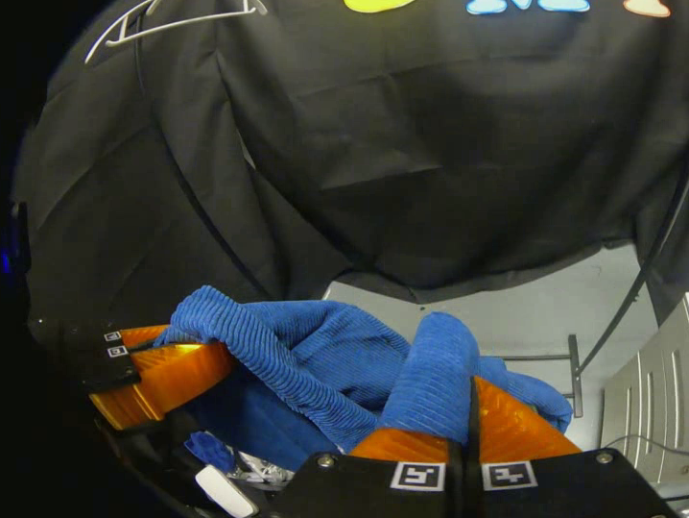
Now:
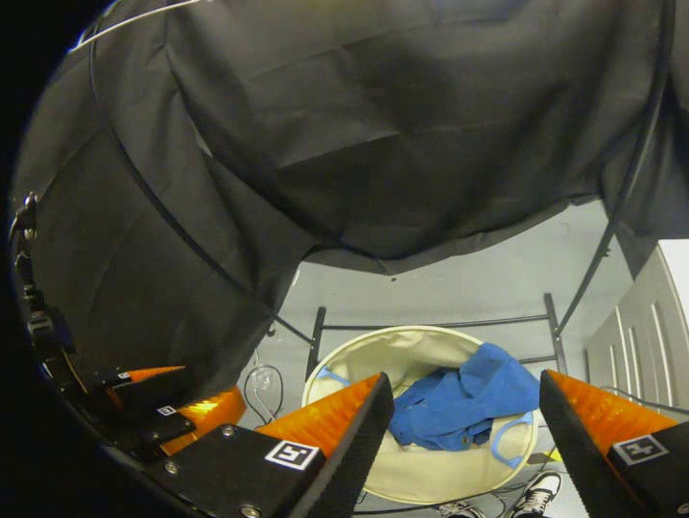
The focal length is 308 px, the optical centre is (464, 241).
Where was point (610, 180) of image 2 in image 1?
[645, 225]
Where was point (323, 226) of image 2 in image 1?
[358, 250]
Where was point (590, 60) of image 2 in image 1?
[631, 102]
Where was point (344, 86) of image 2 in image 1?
[391, 116]
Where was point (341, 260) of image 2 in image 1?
[372, 285]
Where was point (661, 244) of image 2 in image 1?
[688, 296]
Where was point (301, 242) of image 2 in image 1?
[335, 263]
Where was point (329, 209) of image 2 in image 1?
[366, 235]
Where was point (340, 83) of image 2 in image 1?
[387, 112]
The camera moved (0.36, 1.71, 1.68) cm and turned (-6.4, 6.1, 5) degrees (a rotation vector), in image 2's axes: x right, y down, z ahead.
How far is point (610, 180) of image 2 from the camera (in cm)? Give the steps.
In image 1: (645, 225)
Lens distortion: too large to triangulate
Depth ≈ 115.5 cm
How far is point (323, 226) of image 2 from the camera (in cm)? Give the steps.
In image 1: (358, 250)
Lens distortion: too large to triangulate
Depth ≈ 105.7 cm
